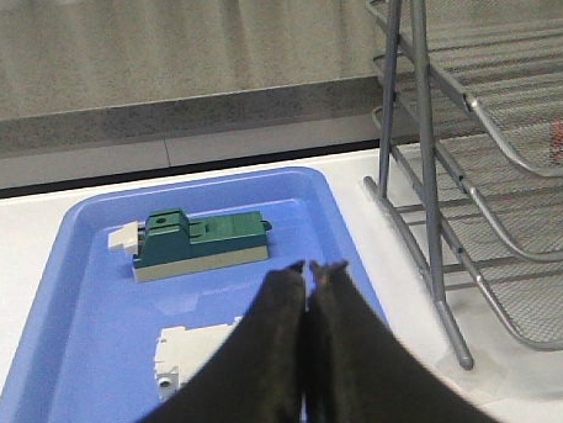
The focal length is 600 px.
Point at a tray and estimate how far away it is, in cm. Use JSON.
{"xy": [79, 381], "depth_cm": 44.0}
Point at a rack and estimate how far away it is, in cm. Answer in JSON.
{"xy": [537, 119], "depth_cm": 42.0}
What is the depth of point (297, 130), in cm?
74.0
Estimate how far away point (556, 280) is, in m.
0.484
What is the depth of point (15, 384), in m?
0.411
